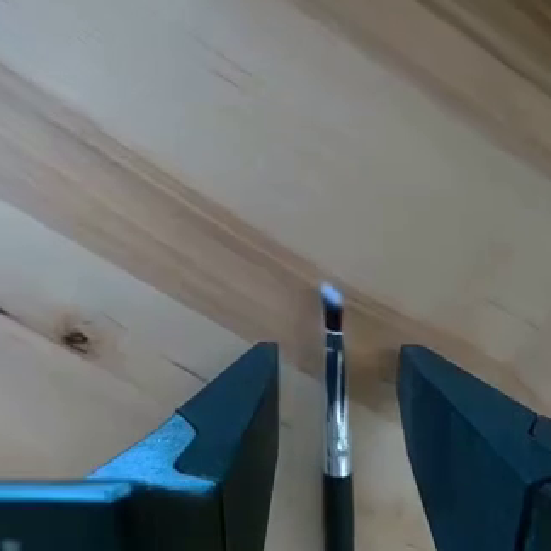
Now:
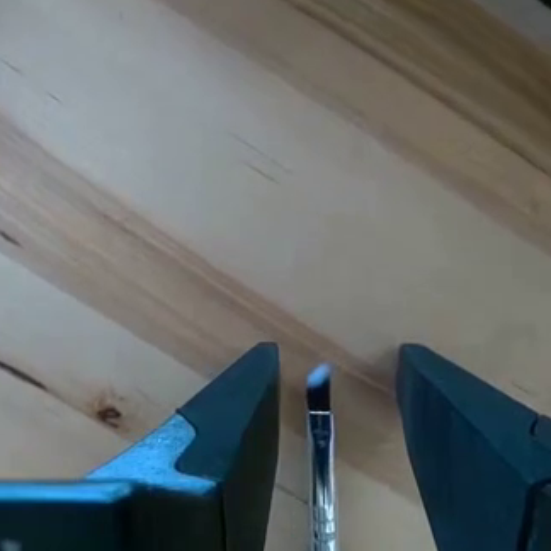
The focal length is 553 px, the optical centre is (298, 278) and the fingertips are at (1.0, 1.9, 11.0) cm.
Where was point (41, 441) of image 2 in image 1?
[8, 373]
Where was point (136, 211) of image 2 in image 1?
[100, 127]
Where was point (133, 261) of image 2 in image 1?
[97, 178]
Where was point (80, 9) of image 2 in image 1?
out of view
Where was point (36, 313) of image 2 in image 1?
out of view
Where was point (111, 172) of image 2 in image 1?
[68, 82]
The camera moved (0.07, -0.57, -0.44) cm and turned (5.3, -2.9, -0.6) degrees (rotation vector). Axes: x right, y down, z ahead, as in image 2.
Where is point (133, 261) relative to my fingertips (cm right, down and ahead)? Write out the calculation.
In image 1: (97, 178)
Lens distortion: small
Without the rotation = (97, 178) rotated by (-5.3, 2.9, 0.6) degrees = (131, 229)
Shift in y = 229 - 261 = -32 px
Pixels from centre = 229 - 278 = -49 px
Depth = (focal length * move down - pixels from centre * move ahead) / shift = (553 * (-0.57) - (-49) * (-0.44)) / (-32) = (-315.21 - 21.56) / (-32) = -336.77 / (-32) = 10.5 cm
Right of the camera = (x - centre x) * depth / focal length = (133 - 298) * 10.5 / 553 = -3.1 cm
Down from the camera = (y - centre y) * depth / focal length = (261 - 278) * 10.5 / 553 = -0.3 cm
Offset = (right, down, depth) - fingertips = (-3.1, -0.3, 10.5) - (1.0, 1.9, 11.0) = (-4.1, -2.2, -0.5) cm
Between the fingers? no
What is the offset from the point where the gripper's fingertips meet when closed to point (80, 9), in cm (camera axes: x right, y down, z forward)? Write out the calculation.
In image 1: out of view, so can't triangulate
Depth by eye: about 10.1 cm
Right of the camera = (x - centre x) * depth / focal length = (80 - 298) * 10.1 / 553 = -4.0 cm
Down from the camera = (y - centre y) * depth / focal length = (9 - 278) * 10.1 / 553 = -4.9 cm
Offset = (right, down, depth) - fingertips = (-4.0, -4.9, 10.1) - (1.0, 1.9, 11.0) = (-5.0, -6.8, -0.9) cm
Between the fingers? no
